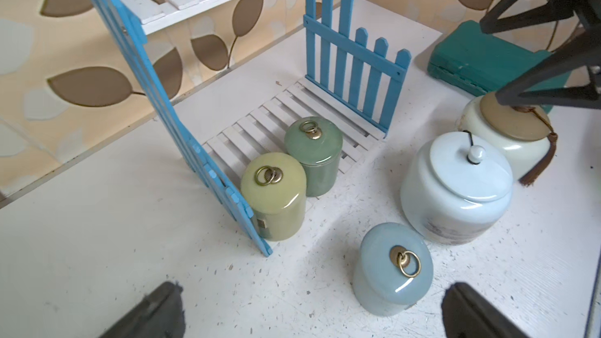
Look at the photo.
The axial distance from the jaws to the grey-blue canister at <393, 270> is 133 millimeters.
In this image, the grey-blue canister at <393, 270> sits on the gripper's right.
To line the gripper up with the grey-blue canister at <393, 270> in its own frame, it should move 80 millimeters right and 151 millimeters down.
